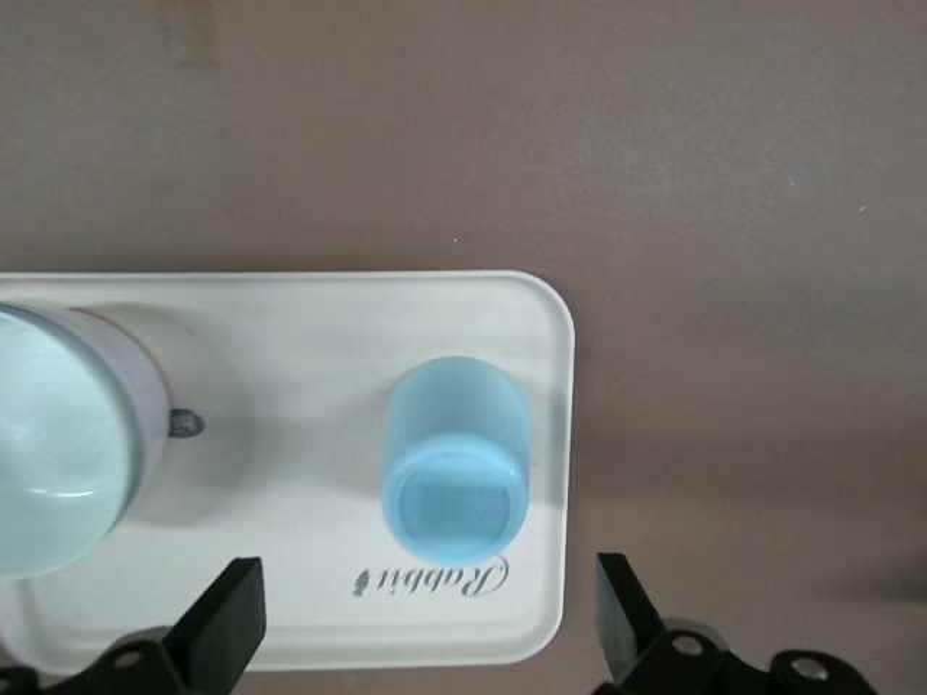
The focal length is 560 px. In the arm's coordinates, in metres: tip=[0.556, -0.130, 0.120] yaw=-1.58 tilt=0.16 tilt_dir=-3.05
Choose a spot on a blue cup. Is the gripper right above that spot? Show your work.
Blue cup: at (452, 479)
Spot straight below the gripper: (437, 494)
Offset right in the picture ≈ 0.005 m
Offset up in the picture ≈ 0.005 m
Picture right, in the arm's axes = (cos(yaw), sin(yaw)) = (cos(-1.58), sin(-1.58)) = (-0.009, -1.000)
Picture up, in the arm's axes = (-sin(yaw), cos(yaw)) = (1.000, -0.009)
Move = offset right × picture right + offset up × picture up = 0.005 × (-0.009, -1.000) + 0.005 × (1.000, -0.009) = (0.005, -0.005) m
Goal = tip + move = (0.556, -0.130) + (0.005, -0.005) = (0.561, -0.135) m
Length of the move = √(0.005² + (-0.005)²) = 0.007 m
Lined up (within 0.02 m)? 0.007 < 0.02, so yes
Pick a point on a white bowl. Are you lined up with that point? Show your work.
White bowl: at (51, 449)
Spot straight below the gripper: (437, 494)
Offset right in the picture ≈ -0.190 m
Offset up in the picture ≈ -0.007 m, ignoring height (the point only appears above the landing spot because of the viewpoint)
Picture right, in the arm's axes = (cos(yaw), sin(yaw)) = (cos(-1.58), sin(-1.58)) = (-0.009, -1.000)
Picture up, in the arm's axes = (-sin(yaw), cos(yaw)) = (1.000, -0.009)
Move = offset right × picture right + offset up × picture up = -0.190 × (-0.009, -1.000) + (-0.007) × (1.000, -0.009) = (-0.005, 0.190) m
Goal = tip + move = (0.556, -0.130) + (-0.005, 0.190) = (0.551, 0.060) m
Length of the move = √((-0.005)² + 0.190²) = 0.190 m
Lined up (within 0.02 m)? 0.190 ≥ 0.02, so no
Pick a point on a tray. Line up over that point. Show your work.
Tray: at (288, 608)
Spot straight below the gripper: (437, 494)
Offset right in the picture ≈ -0.091 m
Offset up in the picture ≈ -0.114 m
Picture right, in the arm's axes = (cos(yaw), sin(yaw)) = (cos(-1.58), sin(-1.58)) = (-0.009, -1.000)
Picture up, in the arm's axes = (-sin(yaw), cos(yaw)) = (1.000, -0.009)
Move = offset right × picture right + offset up × picture up = -0.091 × (-0.009, -1.000) + (-0.114) × (1.000, -0.009) = (-0.113, 0.092) m
Goal = tip + move = (0.556, -0.130) + (-0.113, 0.092) = (0.443, -0.038) m
Length of the move = √((-0.113)² + 0.092²) = 0.146 m
Lined up to begin with (within 0.02 m)? 0.146 ≥ 0.02, so no
